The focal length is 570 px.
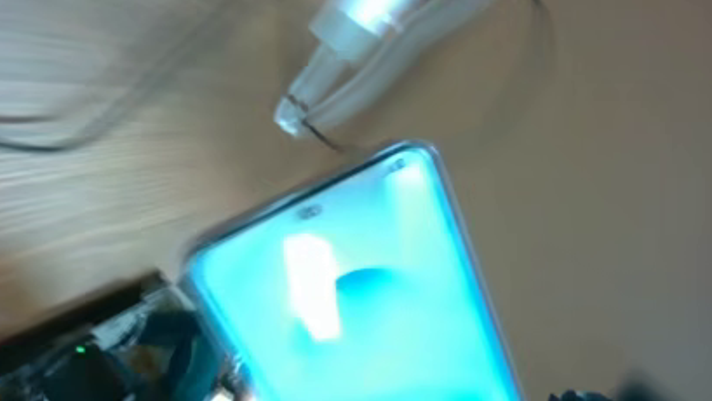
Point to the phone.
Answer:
(359, 333)

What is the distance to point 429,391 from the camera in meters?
0.169

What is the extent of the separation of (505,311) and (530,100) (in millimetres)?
319

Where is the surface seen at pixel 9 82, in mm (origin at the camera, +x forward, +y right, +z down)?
(239, -154, -52)

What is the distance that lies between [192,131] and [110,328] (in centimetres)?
23.5

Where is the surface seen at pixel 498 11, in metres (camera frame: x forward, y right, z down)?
(0.824, 0.200, -0.267)

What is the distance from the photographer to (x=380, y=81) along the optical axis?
2.355 ft

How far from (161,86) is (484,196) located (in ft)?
2.034

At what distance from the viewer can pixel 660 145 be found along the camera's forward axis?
2.565ft

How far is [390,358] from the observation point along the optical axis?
0.532 feet

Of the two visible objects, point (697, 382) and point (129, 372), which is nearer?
point (129, 372)

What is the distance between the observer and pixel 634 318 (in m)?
0.829

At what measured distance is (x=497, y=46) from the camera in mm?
831

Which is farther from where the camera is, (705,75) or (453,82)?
(453,82)

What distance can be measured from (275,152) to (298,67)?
149mm

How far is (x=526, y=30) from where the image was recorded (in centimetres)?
81.4

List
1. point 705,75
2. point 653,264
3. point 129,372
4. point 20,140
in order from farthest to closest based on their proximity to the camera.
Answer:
point 653,264, point 705,75, point 129,372, point 20,140

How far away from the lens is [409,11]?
0.594m
